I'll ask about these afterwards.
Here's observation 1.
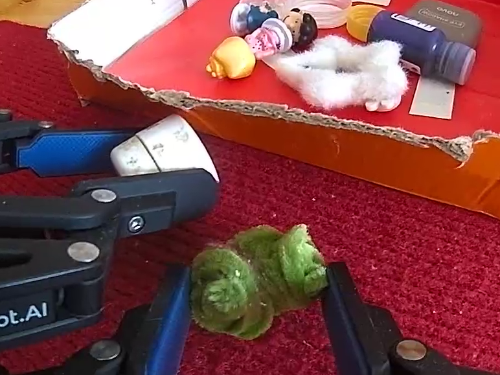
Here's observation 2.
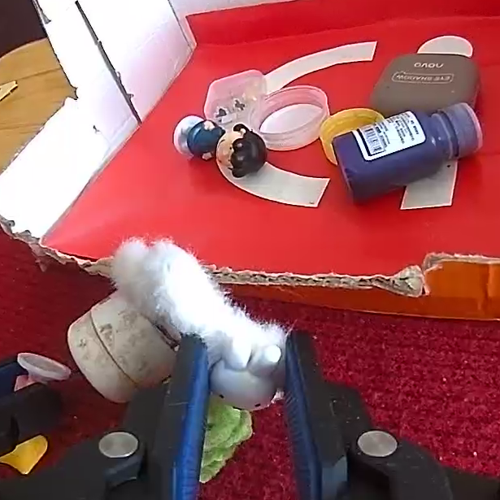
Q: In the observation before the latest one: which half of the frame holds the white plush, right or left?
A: right
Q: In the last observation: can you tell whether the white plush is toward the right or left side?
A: left
